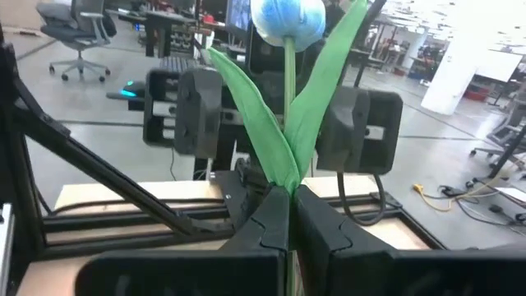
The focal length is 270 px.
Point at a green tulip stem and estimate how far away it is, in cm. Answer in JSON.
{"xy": [289, 40], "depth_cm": 12.6}
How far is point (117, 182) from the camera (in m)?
0.357
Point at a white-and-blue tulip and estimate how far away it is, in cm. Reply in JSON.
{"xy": [285, 19], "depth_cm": 11.9}
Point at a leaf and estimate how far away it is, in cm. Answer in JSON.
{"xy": [265, 135], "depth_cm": 11.0}
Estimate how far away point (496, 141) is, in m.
3.490
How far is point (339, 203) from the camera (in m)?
0.626
